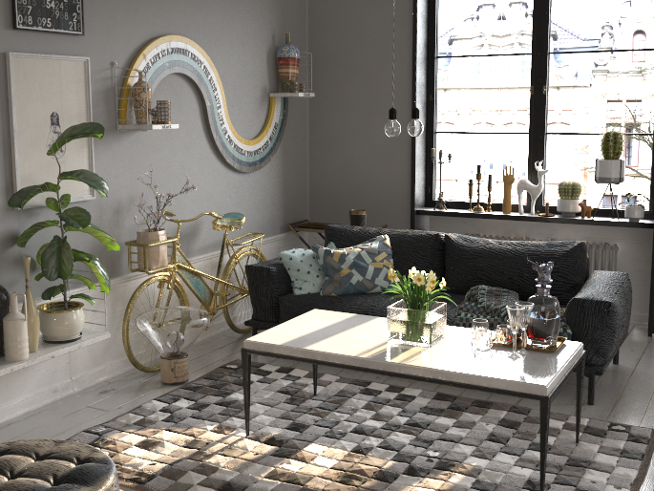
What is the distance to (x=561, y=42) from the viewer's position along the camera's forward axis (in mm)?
35842

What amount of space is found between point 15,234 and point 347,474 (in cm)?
212

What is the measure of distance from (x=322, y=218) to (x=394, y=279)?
3.20 meters

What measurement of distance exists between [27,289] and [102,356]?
96 centimetres

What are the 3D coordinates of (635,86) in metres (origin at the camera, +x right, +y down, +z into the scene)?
(12.56, -6.49, 34.77)

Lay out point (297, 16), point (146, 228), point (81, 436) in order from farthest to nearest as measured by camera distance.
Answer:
point (297, 16), point (146, 228), point (81, 436)

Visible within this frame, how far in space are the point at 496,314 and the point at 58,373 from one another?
2.50 metres

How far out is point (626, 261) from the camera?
630 centimetres

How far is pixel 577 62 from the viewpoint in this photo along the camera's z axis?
117 ft

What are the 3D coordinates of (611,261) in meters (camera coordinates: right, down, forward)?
(2.11, 0.12, 6.36)

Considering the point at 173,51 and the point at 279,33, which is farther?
the point at 279,33

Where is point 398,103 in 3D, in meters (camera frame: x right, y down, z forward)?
(0.56, -1.12, 6.65)

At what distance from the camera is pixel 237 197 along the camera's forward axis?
619 cm

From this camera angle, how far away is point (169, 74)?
5387mm

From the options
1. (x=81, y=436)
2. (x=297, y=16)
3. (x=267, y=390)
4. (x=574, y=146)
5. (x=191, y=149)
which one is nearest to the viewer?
(x=81, y=436)

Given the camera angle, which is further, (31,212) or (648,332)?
(648,332)

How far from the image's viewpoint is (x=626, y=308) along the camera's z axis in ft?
16.2

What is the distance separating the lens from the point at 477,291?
16.6 feet

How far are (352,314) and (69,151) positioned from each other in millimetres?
1803

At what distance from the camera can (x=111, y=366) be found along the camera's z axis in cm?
508

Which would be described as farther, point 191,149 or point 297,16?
point 297,16

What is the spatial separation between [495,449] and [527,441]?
0.20 m

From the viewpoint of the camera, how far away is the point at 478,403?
460cm
